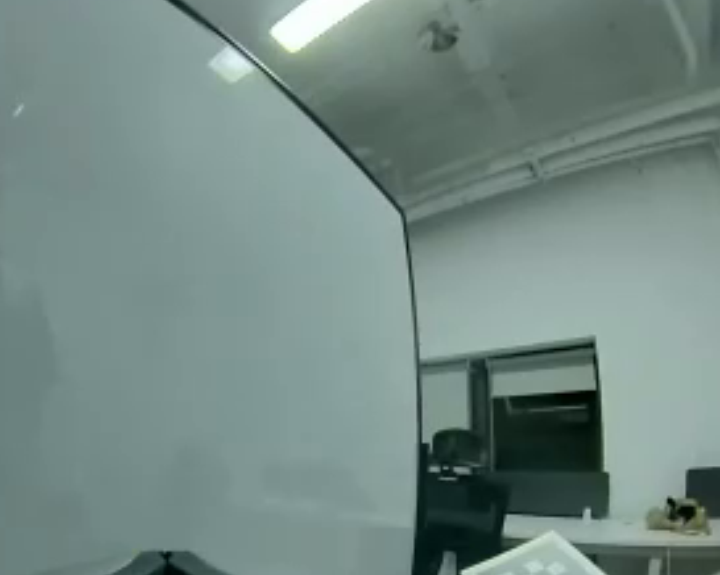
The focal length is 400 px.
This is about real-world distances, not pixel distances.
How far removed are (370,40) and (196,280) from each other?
2217 mm

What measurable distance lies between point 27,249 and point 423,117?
2703 mm

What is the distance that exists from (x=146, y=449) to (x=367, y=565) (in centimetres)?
44.7

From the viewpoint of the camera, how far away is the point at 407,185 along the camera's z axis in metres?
2.993

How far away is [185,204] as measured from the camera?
342mm

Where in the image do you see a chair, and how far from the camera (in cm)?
[465,507], 162.3 cm

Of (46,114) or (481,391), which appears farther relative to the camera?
(481,391)

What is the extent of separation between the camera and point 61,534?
168 mm

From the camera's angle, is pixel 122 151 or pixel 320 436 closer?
pixel 122 151

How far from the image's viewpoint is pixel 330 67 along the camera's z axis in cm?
221.3

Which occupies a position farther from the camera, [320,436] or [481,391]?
[481,391]

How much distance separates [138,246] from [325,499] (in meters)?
0.369

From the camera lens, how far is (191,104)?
1.266 ft

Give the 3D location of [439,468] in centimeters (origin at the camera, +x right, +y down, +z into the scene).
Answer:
(38.4, 76.0, 173.4)

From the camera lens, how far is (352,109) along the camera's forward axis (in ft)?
8.182

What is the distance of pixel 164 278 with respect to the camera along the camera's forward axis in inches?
11.79

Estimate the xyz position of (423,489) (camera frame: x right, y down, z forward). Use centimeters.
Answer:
(14.9, 39.1, 78.2)

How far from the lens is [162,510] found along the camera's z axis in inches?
9.60
